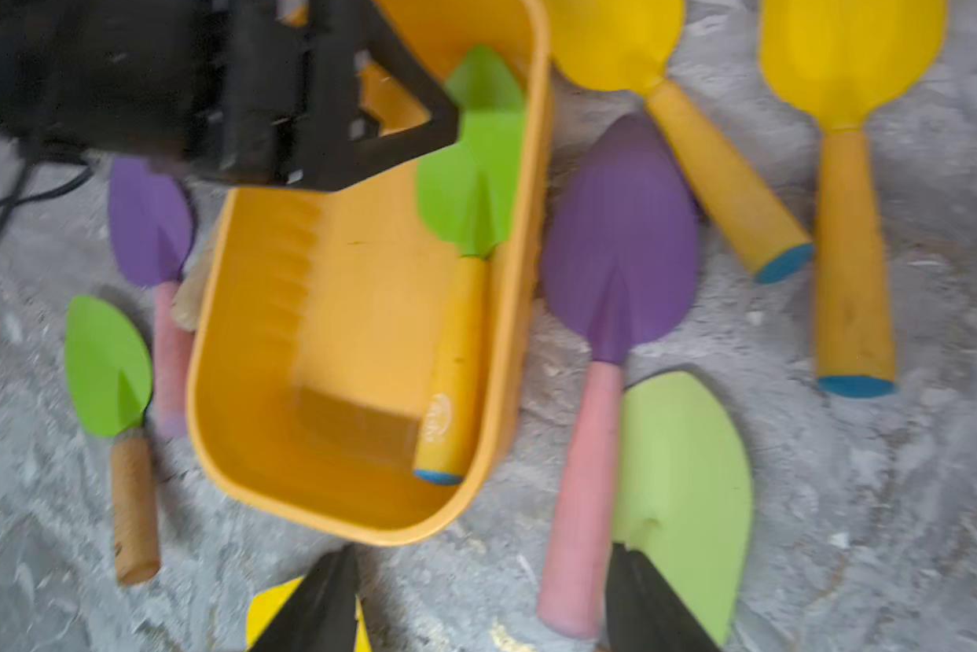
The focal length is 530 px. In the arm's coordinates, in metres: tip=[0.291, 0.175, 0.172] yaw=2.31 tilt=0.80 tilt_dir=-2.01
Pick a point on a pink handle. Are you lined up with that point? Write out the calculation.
Pink handle: pixel (588, 486)
Where the gripper would land if lowered straight down: (614, 494)
Gap right in the image ≈ -0.009 m
Gap up in the image ≈ 0.003 m
Image right, in the arm's axes = (cos(yaw), sin(yaw)) = (cos(2.31), sin(2.31)) = (-0.674, 0.739)
Image up, in the arm's axes = (-sin(yaw), cos(yaw)) = (-0.739, -0.674)
Move = gap right × image right + gap up × image up = -0.009 × (-0.674, 0.739) + 0.003 × (-0.739, -0.674) = (0.004, -0.009) m
Target = tip + move = (0.291, 0.175) + (0.004, -0.009) = (0.295, 0.166) m
Distance to move = √(0.004² + (-0.009)²) = 0.010 m
Lined up (within 0.02 m)? 0.010 < 0.02, so yes
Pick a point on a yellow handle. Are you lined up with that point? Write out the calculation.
Yellow handle: pixel (765, 233)
Where the gripper would land if lowered straight down: (614, 494)
Gap right in the image ≈ 0.068 m
Gap up in the image ≈ 0.097 m
Image right, in the arm's axes = (cos(yaw), sin(yaw)) = (cos(2.31), sin(2.31)) = (-0.674, 0.739)
Image up, in the arm's axes = (-sin(yaw), cos(yaw)) = (-0.739, -0.674)
Move = gap right × image right + gap up × image up = 0.068 × (-0.674, 0.739) + 0.097 × (-0.739, -0.674) = (-0.118, -0.015) m
Target = tip + move = (0.291, 0.175) + (-0.118, -0.015) = (0.173, 0.160) m
Distance to move = √((-0.118)² + (-0.015)²) = 0.119 m
Lined up (within 0.02 m)? 0.119 ≥ 0.02, so no
